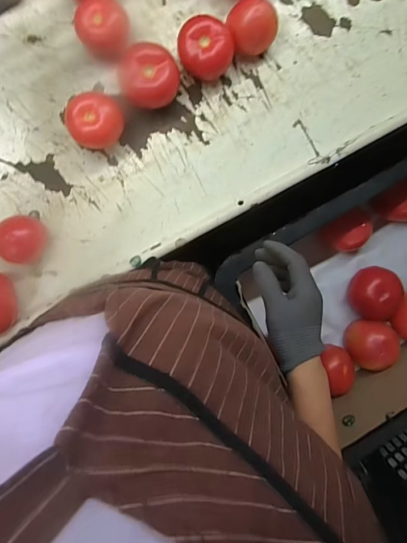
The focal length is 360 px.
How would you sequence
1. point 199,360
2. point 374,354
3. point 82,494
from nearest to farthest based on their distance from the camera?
point 82,494 < point 199,360 < point 374,354

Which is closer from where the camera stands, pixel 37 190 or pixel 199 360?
pixel 199 360

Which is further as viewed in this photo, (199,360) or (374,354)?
(374,354)

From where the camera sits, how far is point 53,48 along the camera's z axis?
0.457 meters

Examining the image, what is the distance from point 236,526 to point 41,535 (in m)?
0.081

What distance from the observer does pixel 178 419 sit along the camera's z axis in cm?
18.6

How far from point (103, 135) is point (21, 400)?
354 mm

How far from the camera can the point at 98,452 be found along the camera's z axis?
0.502ft

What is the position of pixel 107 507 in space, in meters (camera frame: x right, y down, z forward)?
(-0.034, 0.082, 0.146)

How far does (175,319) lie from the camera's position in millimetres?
235

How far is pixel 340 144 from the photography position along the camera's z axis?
498 mm

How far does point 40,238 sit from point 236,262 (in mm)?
265

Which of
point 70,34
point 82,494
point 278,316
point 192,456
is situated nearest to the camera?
point 82,494

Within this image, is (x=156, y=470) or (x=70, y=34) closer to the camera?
(x=156, y=470)

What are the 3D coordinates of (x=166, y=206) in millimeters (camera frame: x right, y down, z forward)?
(-52, -97, 502)

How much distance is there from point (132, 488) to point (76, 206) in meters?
0.410

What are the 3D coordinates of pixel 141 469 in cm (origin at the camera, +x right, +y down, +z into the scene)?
(-2.4, 7.6, 15.8)

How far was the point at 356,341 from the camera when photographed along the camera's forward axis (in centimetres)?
63.6

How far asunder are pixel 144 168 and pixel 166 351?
0.349 meters

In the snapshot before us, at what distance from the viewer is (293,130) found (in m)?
0.500

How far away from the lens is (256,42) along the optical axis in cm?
44.4

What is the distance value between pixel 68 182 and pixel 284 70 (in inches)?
13.63

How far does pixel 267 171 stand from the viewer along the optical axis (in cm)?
50.1
